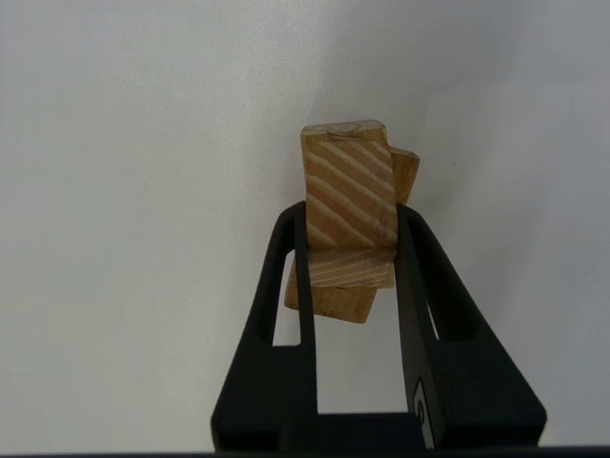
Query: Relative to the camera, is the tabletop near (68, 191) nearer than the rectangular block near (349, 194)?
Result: No.
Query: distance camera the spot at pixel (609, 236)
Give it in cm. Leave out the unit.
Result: 16
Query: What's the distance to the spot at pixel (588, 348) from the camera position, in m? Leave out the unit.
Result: 0.18
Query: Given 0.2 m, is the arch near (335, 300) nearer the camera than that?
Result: Yes.
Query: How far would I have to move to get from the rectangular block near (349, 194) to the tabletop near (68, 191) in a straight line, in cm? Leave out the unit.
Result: 13
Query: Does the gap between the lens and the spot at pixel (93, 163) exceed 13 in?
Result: No.
